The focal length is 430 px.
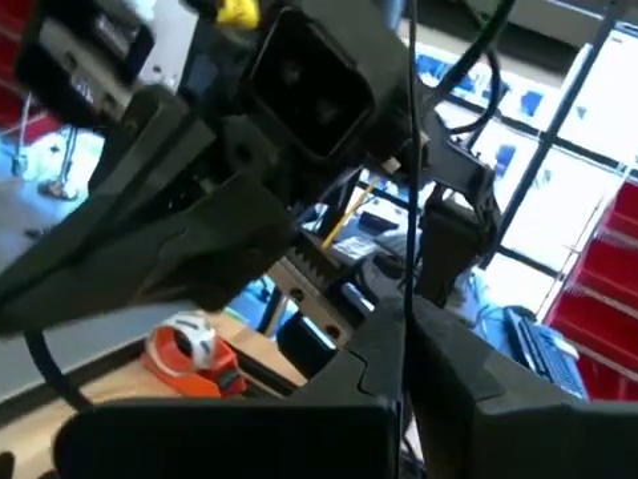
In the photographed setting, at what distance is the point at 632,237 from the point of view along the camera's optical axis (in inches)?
111.77

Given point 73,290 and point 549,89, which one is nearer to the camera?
point 73,290

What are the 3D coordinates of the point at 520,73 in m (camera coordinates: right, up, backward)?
(1.599, 1.315, -3.298)

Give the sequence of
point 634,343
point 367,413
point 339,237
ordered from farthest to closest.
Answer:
1. point 634,343
2. point 339,237
3. point 367,413

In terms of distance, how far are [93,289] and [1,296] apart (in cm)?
2.1

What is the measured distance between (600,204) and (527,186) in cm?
53.3

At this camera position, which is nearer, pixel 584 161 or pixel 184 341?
pixel 184 341

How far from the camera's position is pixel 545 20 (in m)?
3.07

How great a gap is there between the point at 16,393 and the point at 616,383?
11.030 feet

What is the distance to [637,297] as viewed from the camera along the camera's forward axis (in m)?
2.79

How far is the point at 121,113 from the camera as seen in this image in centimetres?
18.1

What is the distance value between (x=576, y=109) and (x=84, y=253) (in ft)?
12.00

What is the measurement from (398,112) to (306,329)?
10.0cm

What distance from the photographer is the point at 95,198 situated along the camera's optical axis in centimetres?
14.2

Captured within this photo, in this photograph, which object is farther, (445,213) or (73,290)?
(445,213)

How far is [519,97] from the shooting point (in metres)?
3.31

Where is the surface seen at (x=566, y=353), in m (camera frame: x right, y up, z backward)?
(0.748, -0.343, -1.234)

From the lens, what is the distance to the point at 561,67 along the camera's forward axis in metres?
3.13

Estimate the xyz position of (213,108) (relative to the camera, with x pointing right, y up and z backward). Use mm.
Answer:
(-41, 51, -172)

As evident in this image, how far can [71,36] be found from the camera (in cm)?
17.1

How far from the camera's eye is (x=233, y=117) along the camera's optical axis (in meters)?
0.17

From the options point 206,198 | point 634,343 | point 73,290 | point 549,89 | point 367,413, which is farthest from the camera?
point 549,89

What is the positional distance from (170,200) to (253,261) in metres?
0.04
